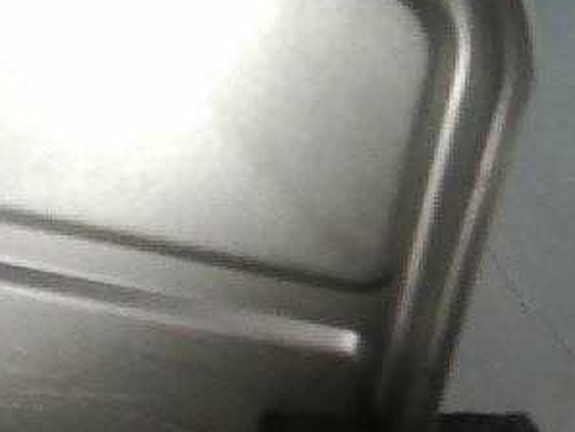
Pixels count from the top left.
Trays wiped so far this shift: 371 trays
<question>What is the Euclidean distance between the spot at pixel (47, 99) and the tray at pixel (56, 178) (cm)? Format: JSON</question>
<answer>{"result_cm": 0.9}</answer>
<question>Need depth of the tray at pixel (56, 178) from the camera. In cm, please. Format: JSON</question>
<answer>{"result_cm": 11.4}</answer>
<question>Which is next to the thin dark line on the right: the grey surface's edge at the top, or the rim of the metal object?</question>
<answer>The rim of the metal object</answer>
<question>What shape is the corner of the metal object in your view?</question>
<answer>Rounded</answer>
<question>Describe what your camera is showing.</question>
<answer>A blurry close-up shows the rounded corner of a shiny metal object with raised rims and a ridge, against a plain grey surface, with something dark along the bottom edge.</answer>
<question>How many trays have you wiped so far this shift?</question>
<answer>I have wiped 371 trays so far this shift.</answer>
